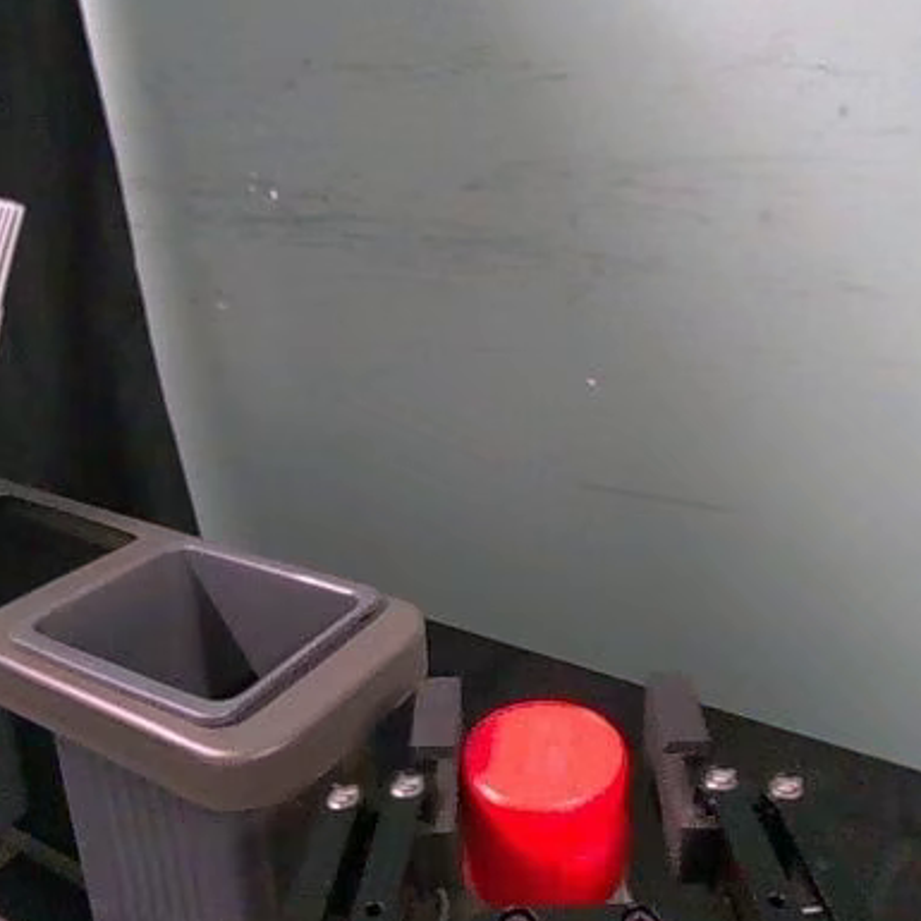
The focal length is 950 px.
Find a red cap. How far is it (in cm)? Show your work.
Position in the image: (546, 764)
Endpoints: (465, 803), (625, 803)
Apparent size = 625 - 465 = 160 px
Real size: about 2.4 cm
Depth = focal length * real size / apparent size = 950 * 2.4 / 160 = 14.2 cm
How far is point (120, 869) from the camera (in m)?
0.209
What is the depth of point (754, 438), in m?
0.702
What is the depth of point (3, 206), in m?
0.262
